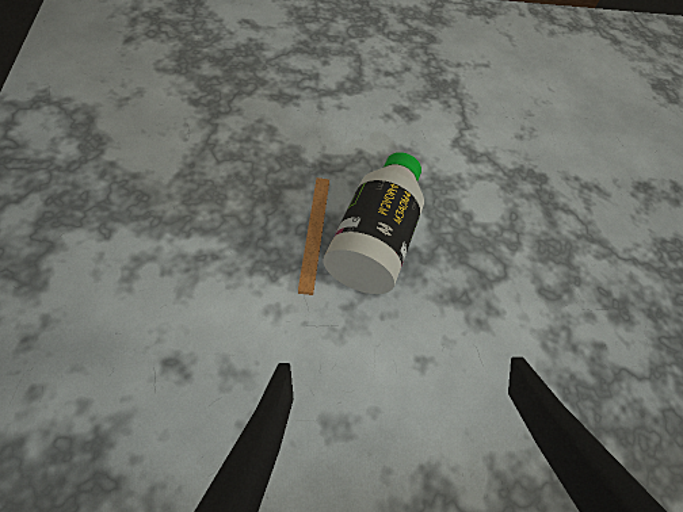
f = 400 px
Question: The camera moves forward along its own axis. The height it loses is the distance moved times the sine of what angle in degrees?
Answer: About 60°

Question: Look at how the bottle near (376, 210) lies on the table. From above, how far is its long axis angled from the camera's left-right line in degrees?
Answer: About 68°

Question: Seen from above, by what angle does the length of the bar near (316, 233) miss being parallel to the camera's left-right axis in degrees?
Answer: About 85°

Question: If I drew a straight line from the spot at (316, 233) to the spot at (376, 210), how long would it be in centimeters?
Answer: About 6.1 cm

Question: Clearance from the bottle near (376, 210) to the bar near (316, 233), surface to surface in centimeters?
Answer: About 1.1 cm

